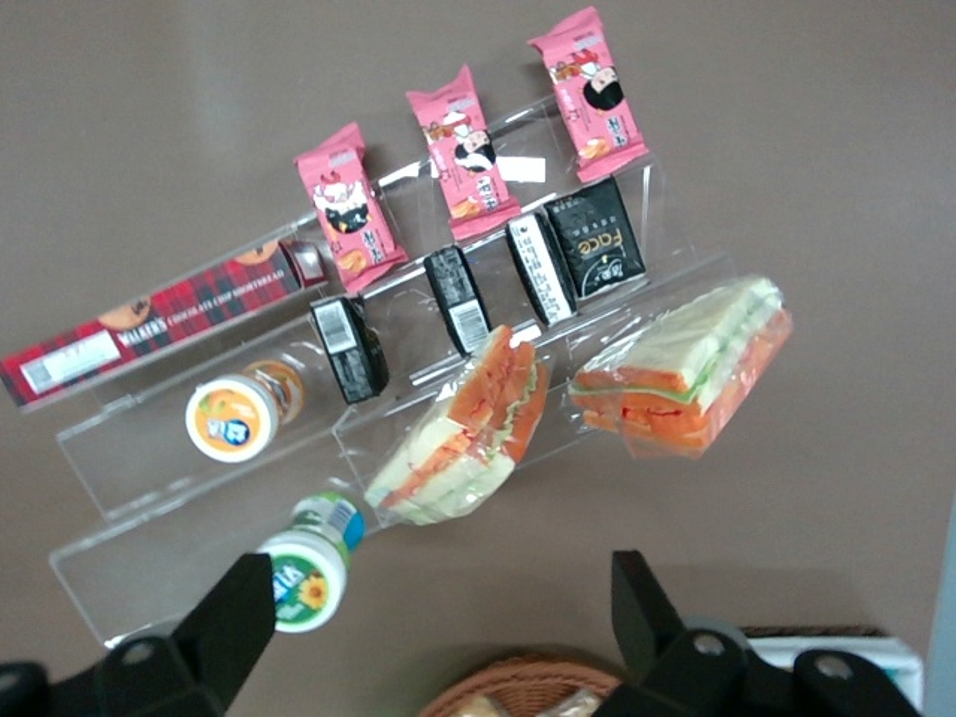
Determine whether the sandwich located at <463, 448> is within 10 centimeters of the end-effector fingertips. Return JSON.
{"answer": false}
